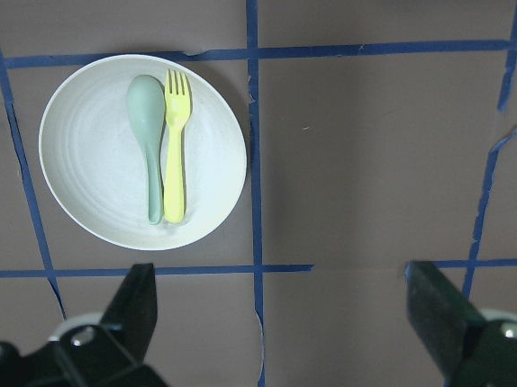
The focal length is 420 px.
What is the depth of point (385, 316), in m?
0.50
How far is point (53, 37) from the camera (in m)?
0.39
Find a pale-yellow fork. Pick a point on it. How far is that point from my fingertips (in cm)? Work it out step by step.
Where the fingertips would meet: pixel (280, 271), depth ~ 15.9 cm
Pale-yellow fork: pixel (175, 152), depth ~ 41.4 cm
Forward = object depth - fingertip depth = 41.4 - 15.9 = 25.5 cm
Right of the fingertips ~ -8.5 cm
Down from the fingertips ~ -5.5 cm
Distance = sqrt(forward**2 + right**2 + down**2) = sqrt(25.5**2 + (-8.5)**2 + (-5.5)**2) = 27.4 cm
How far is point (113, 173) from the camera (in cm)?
43.5
